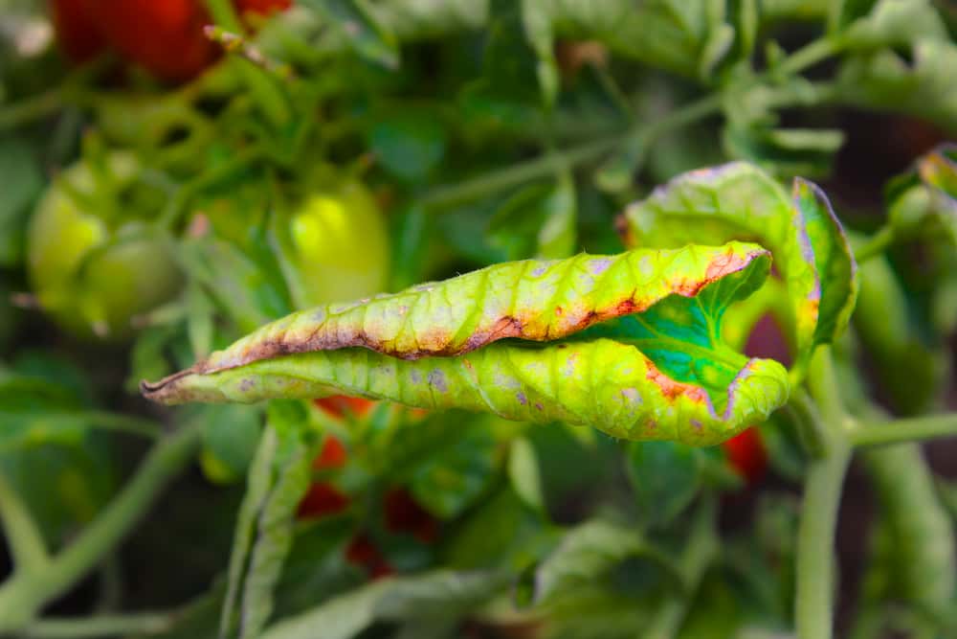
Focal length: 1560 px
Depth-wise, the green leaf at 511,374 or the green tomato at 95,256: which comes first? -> The green leaf
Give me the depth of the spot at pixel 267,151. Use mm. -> Approx. 398 mm
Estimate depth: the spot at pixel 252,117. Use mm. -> Approx. 409 mm
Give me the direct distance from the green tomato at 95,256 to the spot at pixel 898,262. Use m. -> Approx. 0.218 m
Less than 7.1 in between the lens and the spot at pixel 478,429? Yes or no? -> No
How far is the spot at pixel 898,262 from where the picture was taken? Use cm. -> Approx. 43.5 cm
